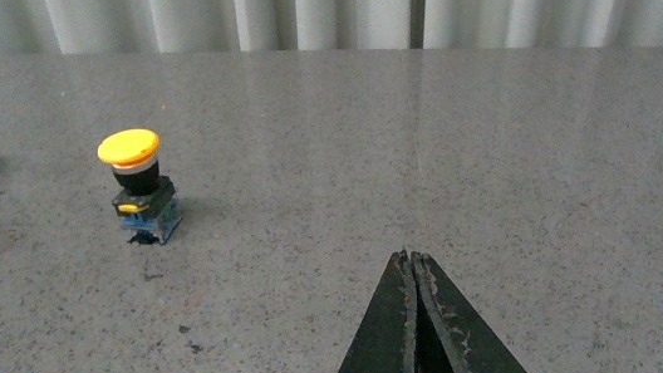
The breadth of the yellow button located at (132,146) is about 37mm.
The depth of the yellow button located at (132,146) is 326mm.
